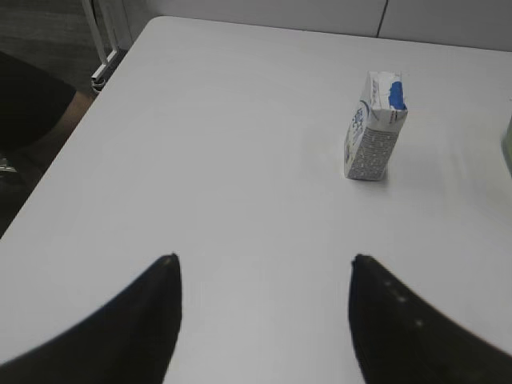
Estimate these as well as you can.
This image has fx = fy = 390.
Question: How long is the carton physically? I need it in centimeters. Tell me briefly.
Answer: About 11.8 cm.

Question: Need depth of the carton from the camera. I need it in centimeters. Tell me briefly.
Answer: About 38.9 cm from the camera.

Question: how far away is the worktop from the camera in this shot
I need it in centimeters. Tell me briefly.
Answer: About 48.0 cm from the camera.

